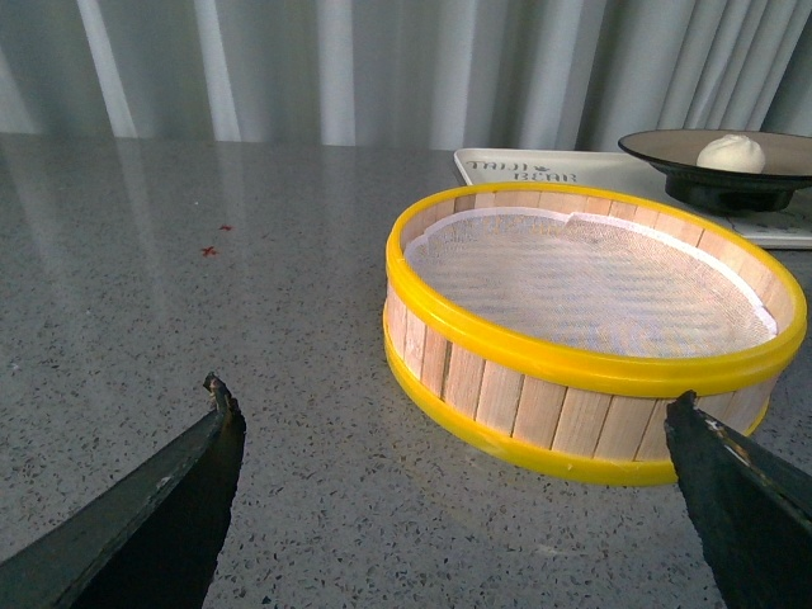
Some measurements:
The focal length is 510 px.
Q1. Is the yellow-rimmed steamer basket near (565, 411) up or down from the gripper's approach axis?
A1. Down

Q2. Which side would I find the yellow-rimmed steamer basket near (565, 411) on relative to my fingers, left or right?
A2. Right

